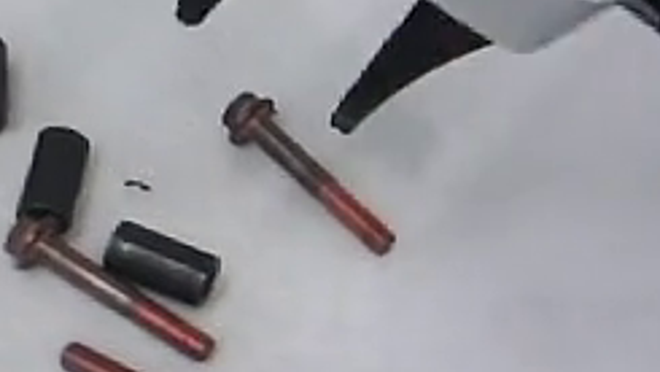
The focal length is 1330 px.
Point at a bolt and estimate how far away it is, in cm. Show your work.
Location: (308, 168)
Opposite edges: (231, 106), (392, 232)
Span in pixels = sqrt((392 - 231)^2 + (232 - 106)^2) = 204 px
True span: about 7.0 cm
Depth = focal length * true span / span in pixels = 1330 * 7.0 / 204 = 45.6 cm
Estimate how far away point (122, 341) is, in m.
0.41
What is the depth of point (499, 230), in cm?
45.2
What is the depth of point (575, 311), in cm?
43.8
